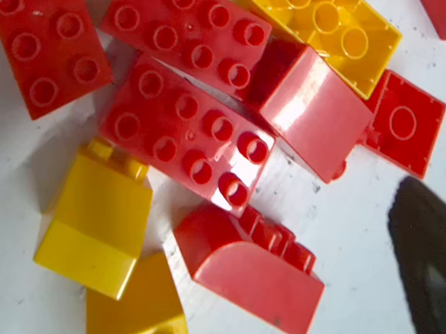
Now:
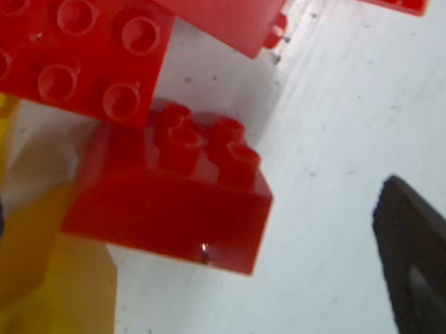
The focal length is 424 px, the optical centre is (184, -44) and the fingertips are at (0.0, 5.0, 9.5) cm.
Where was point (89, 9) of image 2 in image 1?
[231, 126]
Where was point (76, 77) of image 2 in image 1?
[213, 171]
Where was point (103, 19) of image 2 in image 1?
[235, 135]
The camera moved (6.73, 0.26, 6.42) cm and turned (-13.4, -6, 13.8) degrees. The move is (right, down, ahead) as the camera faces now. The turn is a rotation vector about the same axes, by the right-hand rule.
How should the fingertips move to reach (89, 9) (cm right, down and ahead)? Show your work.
Same point in image 1: (231, 126)
Lens distortion: small
With the camera's turn undone = (231, 126) rotated by (13.4, 6, -13.8) degrees = (299, 2)
Parallax in x = 299 - 89 = 210 px
Pixels from centre = 299 - 184 = 115 px
Depth = (focal length * move right - pixels from centre * move ahead) / parallax = (424 * 6.73 - 115 * 6.42) / 210 = (2853.52 - 738.3) / 210 = 2115.22 / 210 = 10.1 cm
Right of the camera = (x - centre x) * depth / focal length = (89 - 184) * 10.1 / 424 = -2.3 cm
Down from the camera = (y - centre y) * depth / focal length = (9 - (-44)) * 10.1 / 424 = 1.3 cm
Offset = (right, down, depth) - fingertips = (-2.3, 1.3, 10.1) - (0.0, 5.0, 9.5) = (-2.3, -3.7, 0.6) cm
Would the fingertips close on that exact spot? no
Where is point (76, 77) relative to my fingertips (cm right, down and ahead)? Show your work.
Same point in image 1: (213, 171)
Lens distortion: small
With the camera's turn undone = (213, 171) rotated by (13.4, 6, -13.8) degrees = (290, 44)
Parallax in x = 290 - 76 = 214 px
Pixels from centre = 290 - 184 = 106 px
Depth = (focal length * move right - pixels from centre * move ahead) / parallax = (424 * 6.73 - 106 * 6.42) / 214 = (2853.52 - 680.52) / 214 = 2173 / 214 = 10.2 cm
Right of the camera ~ -2.6 cm
Down from the camera ~ 2.7 cm
Offset = (right, down, depth) - fingertips = (-2.6, 2.7, 10.2) - (0.0, 5.0, 9.5) = (-2.6, -2.3, 0.7) cm
Would the fingertips close on that exact spot? no
